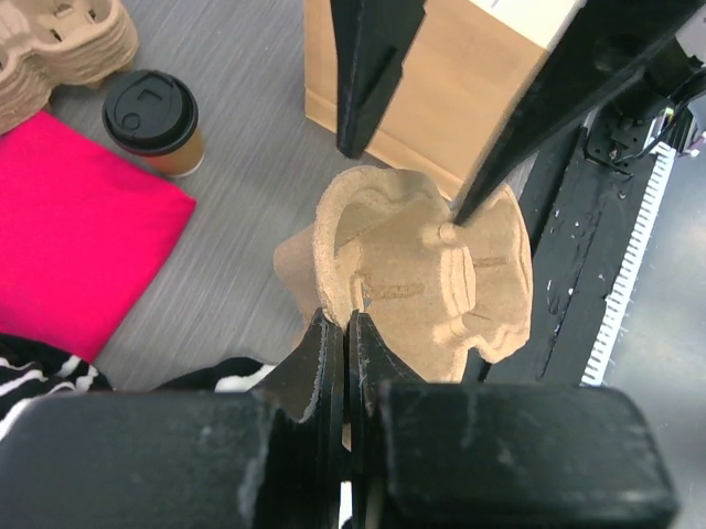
point 566,278 distance from lens: 20.6 inches.
3D dist point 31,200 to point 528,74: 19.5 inches.
point 31,200 depth value: 18.0 inches.
point 627,100 distance from viewpoint: 21.4 inches.
lens-to-point 201,150 distance: 19.2 inches.
estimated depth of point 528,74: 11.5 inches.
farther object (point 66,58 | point 618,40): Point 66,58.
